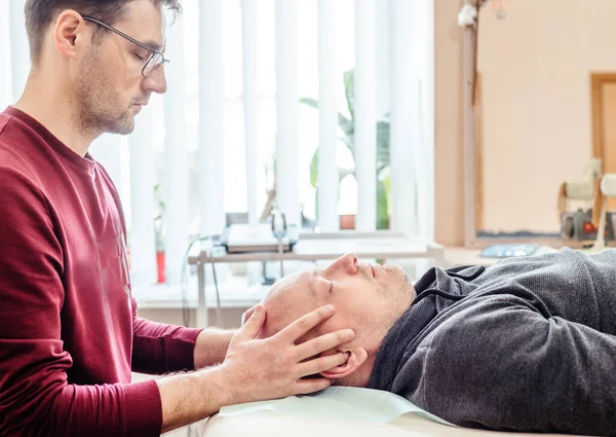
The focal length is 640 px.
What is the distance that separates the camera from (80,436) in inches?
37.2

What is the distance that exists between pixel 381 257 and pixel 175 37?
122cm

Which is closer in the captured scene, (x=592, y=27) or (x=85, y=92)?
(x=85, y=92)

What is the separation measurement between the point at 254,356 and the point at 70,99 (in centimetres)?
61

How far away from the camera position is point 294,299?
1.15 m

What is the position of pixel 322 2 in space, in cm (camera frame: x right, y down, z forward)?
(6, -83, 246)

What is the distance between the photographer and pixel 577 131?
2.42 m

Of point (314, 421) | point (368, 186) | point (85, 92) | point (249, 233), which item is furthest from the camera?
point (368, 186)

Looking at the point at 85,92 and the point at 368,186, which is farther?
the point at 368,186

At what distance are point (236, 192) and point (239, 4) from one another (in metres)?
0.73

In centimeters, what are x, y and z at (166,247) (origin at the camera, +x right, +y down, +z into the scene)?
(-56, 11, 254)

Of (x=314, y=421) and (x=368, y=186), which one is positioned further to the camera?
(x=368, y=186)

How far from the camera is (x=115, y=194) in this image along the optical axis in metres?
1.46

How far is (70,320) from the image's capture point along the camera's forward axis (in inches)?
43.5

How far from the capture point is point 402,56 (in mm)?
2490

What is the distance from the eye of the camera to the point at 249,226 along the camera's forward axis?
2.29 metres

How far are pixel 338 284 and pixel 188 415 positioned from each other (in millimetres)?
352

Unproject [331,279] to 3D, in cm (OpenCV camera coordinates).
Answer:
(4, 11, 120)

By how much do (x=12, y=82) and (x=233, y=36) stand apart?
90 centimetres

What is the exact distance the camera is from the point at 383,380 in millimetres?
1085

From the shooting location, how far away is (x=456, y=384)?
2.96 feet

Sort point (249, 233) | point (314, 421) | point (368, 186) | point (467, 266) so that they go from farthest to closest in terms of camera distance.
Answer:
point (368, 186) → point (249, 233) → point (467, 266) → point (314, 421)

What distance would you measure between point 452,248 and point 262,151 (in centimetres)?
84
